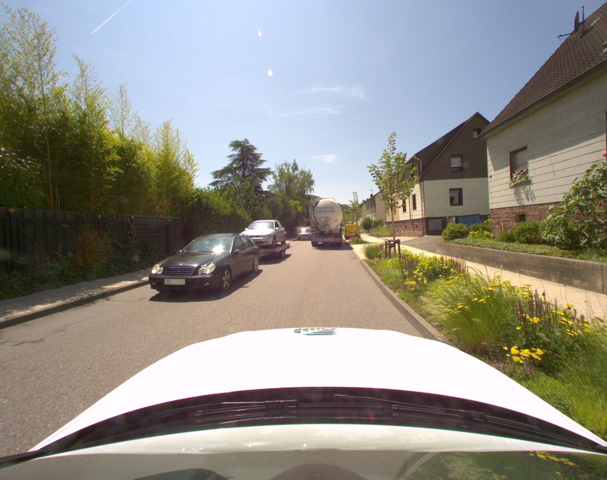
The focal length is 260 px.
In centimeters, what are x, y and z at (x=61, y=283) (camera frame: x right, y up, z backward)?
(-625, -110, -698)

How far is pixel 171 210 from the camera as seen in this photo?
1260 cm

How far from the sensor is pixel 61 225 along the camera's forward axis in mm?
7255

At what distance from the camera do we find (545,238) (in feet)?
25.6

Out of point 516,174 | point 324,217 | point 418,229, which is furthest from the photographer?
point 418,229

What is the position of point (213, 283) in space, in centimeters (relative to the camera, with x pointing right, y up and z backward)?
(-219, -103, -643)

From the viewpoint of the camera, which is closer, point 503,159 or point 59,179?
point 59,179

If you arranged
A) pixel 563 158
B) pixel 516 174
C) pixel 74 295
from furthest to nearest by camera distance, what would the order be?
pixel 516 174 > pixel 563 158 > pixel 74 295

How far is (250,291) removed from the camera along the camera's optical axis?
256 inches

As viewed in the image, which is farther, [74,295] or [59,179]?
[59,179]

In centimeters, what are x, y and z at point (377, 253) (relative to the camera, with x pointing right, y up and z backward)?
(332, -58, -1149)

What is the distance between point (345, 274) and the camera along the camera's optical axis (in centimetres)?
883

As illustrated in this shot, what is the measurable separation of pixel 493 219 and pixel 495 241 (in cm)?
424

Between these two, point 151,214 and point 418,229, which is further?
point 418,229

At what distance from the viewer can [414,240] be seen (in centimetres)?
2064

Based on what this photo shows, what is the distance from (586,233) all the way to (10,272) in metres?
14.0

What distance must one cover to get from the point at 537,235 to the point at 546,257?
298 cm

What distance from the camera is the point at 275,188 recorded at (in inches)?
2103

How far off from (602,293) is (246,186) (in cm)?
3558

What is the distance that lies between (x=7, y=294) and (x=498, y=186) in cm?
1708

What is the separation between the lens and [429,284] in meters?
5.18

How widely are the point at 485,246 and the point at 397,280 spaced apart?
15.4 ft

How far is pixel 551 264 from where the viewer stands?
5882 millimetres
